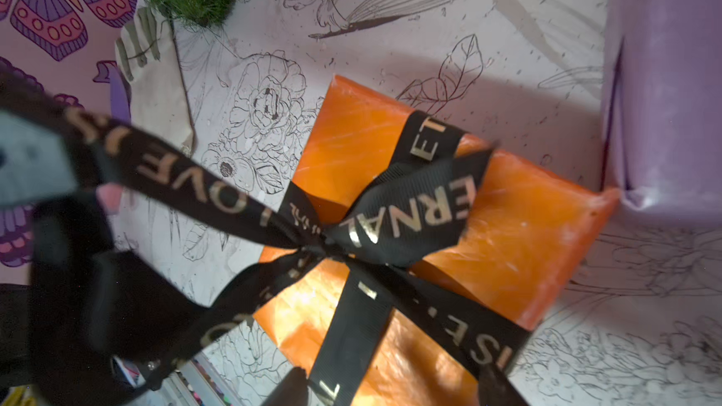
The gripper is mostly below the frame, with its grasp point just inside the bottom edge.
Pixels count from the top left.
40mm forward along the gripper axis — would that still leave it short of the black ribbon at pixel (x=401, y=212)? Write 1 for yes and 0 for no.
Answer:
0
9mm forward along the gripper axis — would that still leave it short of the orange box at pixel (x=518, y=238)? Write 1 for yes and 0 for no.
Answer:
1
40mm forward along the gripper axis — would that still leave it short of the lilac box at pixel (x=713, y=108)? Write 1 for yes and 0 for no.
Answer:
0
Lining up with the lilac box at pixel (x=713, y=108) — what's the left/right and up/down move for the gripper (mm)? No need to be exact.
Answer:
89mm to the right and 80mm up
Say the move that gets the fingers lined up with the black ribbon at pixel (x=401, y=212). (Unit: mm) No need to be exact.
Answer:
2mm to the right and 51mm up
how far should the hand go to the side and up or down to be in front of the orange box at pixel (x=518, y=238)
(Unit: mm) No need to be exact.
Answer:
43mm to the right and 40mm up
